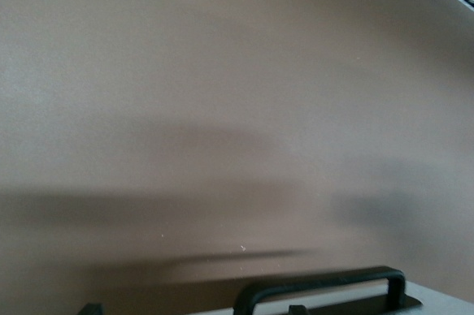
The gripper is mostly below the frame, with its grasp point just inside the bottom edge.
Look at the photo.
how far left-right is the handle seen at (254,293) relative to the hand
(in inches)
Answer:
About 1.4 in right, I think.
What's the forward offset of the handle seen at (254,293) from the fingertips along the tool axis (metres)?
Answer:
Around 0.033 m forward.
